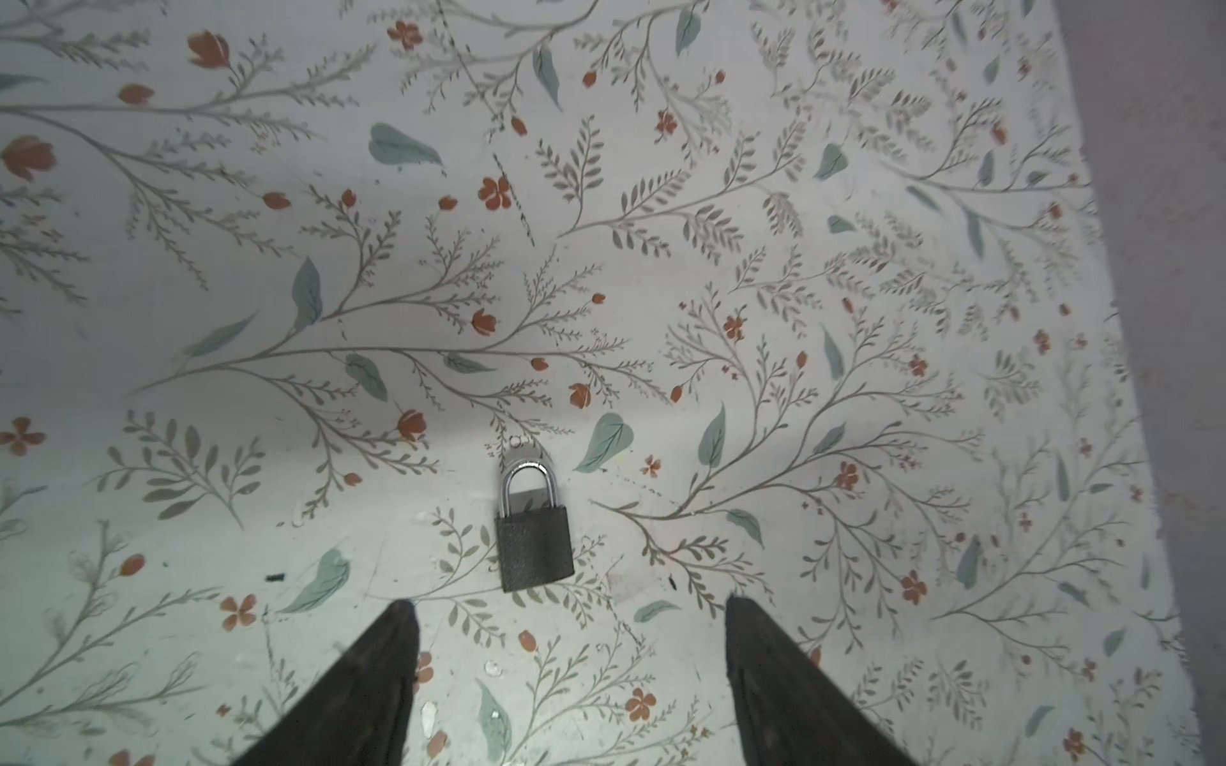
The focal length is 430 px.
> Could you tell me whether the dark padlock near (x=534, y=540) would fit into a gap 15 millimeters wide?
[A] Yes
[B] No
[B] No
